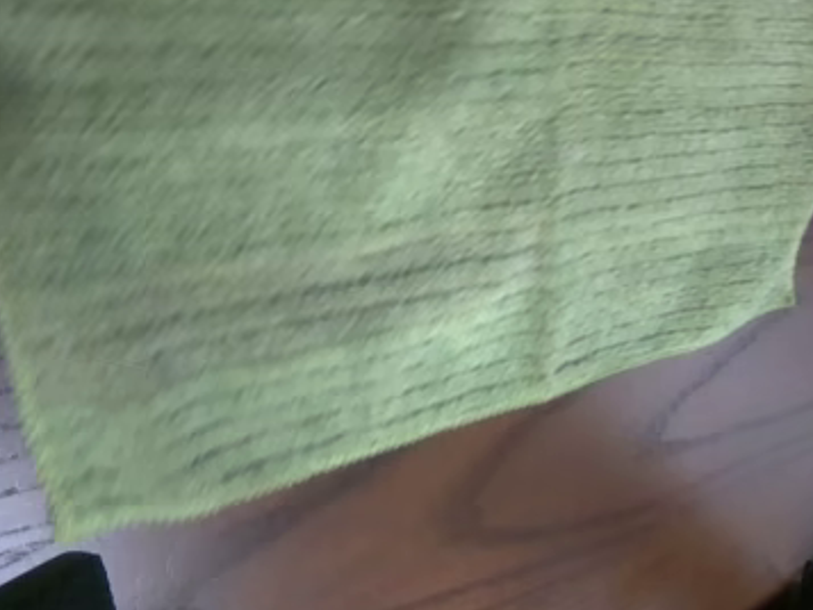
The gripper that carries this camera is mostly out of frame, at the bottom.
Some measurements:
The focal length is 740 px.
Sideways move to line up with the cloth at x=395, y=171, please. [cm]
left by 1.2 cm

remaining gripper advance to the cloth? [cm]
12.7 cm

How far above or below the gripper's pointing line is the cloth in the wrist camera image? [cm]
up by 2.4 cm

